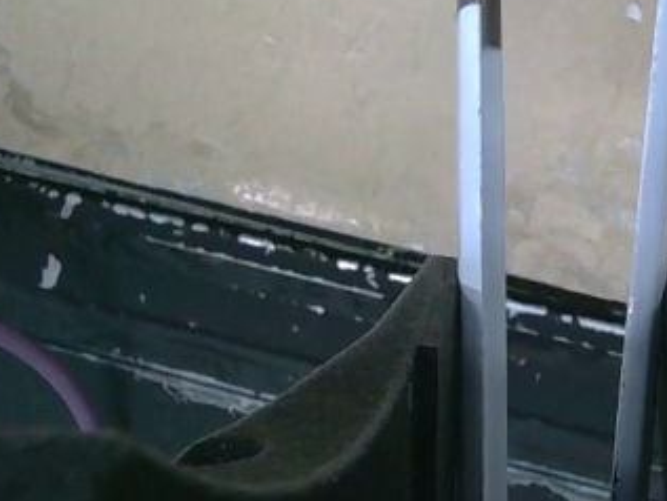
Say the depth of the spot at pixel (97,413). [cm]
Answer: 38.5
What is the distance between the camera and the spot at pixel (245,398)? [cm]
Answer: 36.2
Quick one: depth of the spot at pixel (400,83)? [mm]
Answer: 311
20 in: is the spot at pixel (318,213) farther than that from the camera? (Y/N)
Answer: N
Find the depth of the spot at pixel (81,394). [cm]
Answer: 37.2
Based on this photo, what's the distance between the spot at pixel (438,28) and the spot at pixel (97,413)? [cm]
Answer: 19.9
